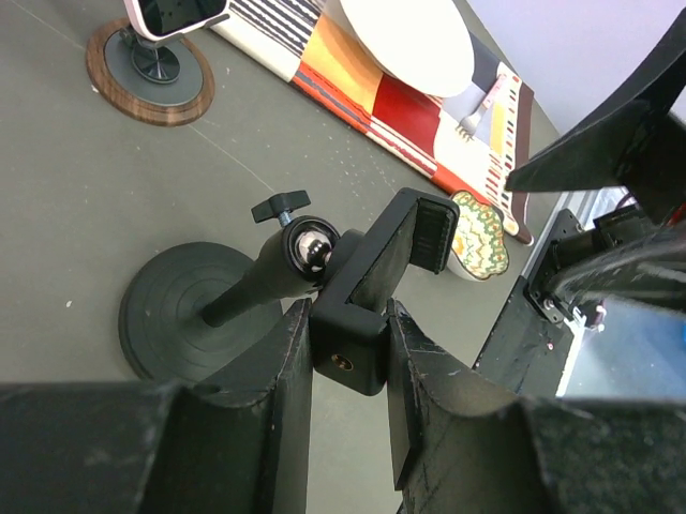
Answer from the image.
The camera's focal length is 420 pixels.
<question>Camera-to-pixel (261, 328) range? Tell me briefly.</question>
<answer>The camera is separated from pixel (261, 328) by 307 mm.</answer>
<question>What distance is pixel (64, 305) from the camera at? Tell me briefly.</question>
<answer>Along the camera's viewing axis, pixel (64, 305) is 257 mm out.</answer>
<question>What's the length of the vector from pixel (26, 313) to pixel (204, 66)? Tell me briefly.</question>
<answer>The segment joining pixel (26, 313) and pixel (204, 66) has a length of 234 mm.</answer>
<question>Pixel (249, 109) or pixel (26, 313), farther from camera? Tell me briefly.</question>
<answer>Seen from the camera, of pixel (249, 109) and pixel (26, 313) the further one is pixel (249, 109).</answer>
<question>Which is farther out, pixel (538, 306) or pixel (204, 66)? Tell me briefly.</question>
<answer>Looking at pixel (538, 306) and pixel (204, 66), the one further back is pixel (538, 306).</answer>
